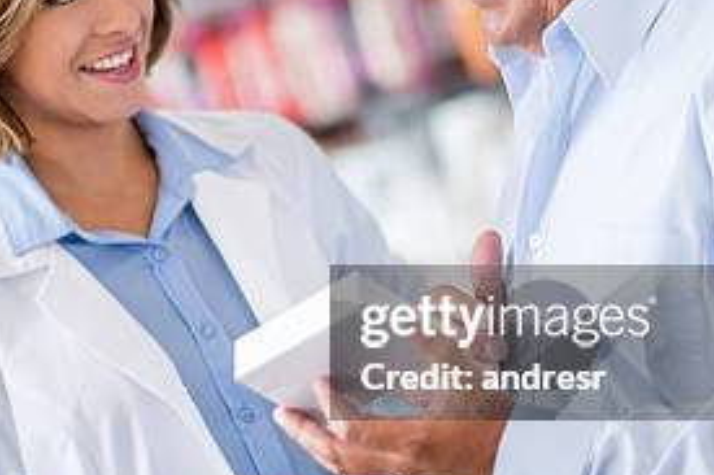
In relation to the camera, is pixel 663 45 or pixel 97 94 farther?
pixel 97 94

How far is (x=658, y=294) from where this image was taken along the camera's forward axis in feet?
5.20

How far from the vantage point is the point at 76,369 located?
1.85 metres

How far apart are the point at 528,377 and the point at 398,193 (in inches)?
116

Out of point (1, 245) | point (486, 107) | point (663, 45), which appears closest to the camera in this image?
point (663, 45)

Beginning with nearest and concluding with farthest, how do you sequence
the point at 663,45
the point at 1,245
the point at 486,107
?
1. the point at 663,45
2. the point at 1,245
3. the point at 486,107

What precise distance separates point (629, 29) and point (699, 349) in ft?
0.96

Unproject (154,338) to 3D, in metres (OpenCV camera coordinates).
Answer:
(-0.21, 0.11, 1.91)

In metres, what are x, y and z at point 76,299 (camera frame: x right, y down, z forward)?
(-0.29, 0.06, 1.89)

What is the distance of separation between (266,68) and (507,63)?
8.83 feet

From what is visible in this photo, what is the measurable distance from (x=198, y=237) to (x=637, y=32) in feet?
1.95

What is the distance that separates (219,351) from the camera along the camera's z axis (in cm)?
194

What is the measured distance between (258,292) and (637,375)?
517mm

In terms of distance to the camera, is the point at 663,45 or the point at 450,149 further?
the point at 450,149

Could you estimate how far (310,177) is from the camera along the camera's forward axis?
7.13 ft

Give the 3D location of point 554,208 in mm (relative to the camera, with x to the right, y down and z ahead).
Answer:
(178, -26, 1699)

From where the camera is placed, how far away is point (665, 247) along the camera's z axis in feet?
5.17

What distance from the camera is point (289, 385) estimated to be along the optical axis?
1.58m

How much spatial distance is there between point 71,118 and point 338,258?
14.1 inches

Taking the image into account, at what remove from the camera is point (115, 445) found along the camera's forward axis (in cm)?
184

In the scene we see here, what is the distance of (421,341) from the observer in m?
1.55

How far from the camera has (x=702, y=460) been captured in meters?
1.47

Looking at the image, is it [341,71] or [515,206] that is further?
[341,71]
